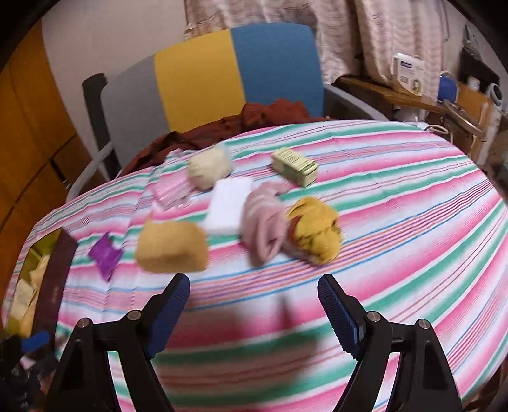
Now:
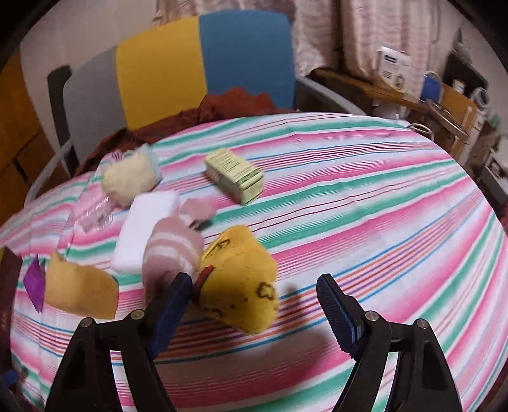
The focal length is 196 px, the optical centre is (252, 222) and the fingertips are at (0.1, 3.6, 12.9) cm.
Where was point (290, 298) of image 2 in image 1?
[344, 245]
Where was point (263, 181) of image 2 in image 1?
[317, 171]
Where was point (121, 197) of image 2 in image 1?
[204, 181]
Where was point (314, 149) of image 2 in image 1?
[349, 149]
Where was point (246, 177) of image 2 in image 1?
[307, 166]
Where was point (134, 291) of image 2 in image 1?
[224, 248]
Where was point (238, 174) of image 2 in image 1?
[301, 165]
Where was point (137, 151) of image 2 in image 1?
[214, 145]
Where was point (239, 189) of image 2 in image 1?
[302, 175]
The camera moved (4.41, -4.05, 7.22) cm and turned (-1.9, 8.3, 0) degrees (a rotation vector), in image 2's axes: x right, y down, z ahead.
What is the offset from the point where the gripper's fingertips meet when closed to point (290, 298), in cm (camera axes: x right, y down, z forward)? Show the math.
Match in image 1: (344, 245)
Lens distortion: small
Without the rotation = (344, 245) rotated by (1.9, -8.3, 0) degrees = (311, 237)
Disparity in y = 237 - 298 = -61 px
Pixels from centre = 237 - 222 = 15 px
Depth = (focal length * move down - pixels from centre * move ahead) / disparity = (196 * (-4.05) - 15 * 7.22) / (-61) = (-793.8 - 108.3) / (-61) = -902.1 / (-61) = 14.8 cm
Right of the camera ~ 3.1 cm
Down from the camera ~ 6.2 cm
Offset = (right, down, depth) - fingertips = (3.1, 6.2, 14.8) - (0.1, 3.6, 12.9) = (3.0, 2.6, 1.9) cm
Between the fingers? no
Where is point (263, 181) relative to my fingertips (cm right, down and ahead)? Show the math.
Match in image 1: (317, 171)
Lens distortion: too large to triangulate
Depth by eye ~ 20.3 cm
Right of the camera = (x - centre x) * depth / focal length = (263 - 252) * 20.3 / 196 = 1.1 cm
Down from the camera = (y - centre y) * depth / focal length = (181 - 222) * 20.3 / 196 = -4.2 cm
Offset = (right, down, depth) - fingertips = (1.1, -4.2, 20.3) - (0.1, 3.6, 12.9) = (1.0, -7.8, 7.4) cm
Between the fingers? no
